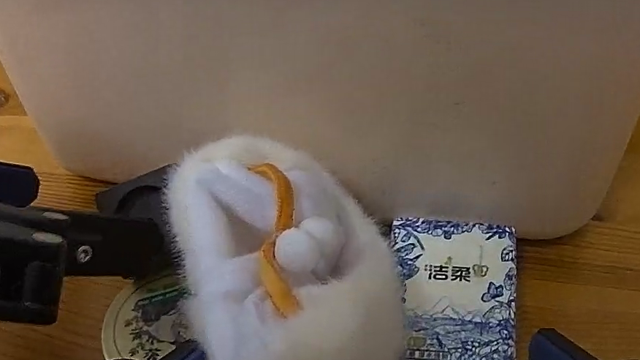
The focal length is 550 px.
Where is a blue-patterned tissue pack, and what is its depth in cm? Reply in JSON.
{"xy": [456, 268], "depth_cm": 18.7}
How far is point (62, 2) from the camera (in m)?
0.153
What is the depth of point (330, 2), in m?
0.141
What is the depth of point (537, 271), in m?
0.213
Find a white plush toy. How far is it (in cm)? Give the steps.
Position in the image: (293, 307)
Edges: (192, 334), (400, 296)
Size in the image = √((400 - 192)² + (334 - 296)²) = 211 px
Actual size ≈ 5.2 cm
Distance = focal length · actual size / size in the image = 550 · 5.2 / 211 = 13.6 cm
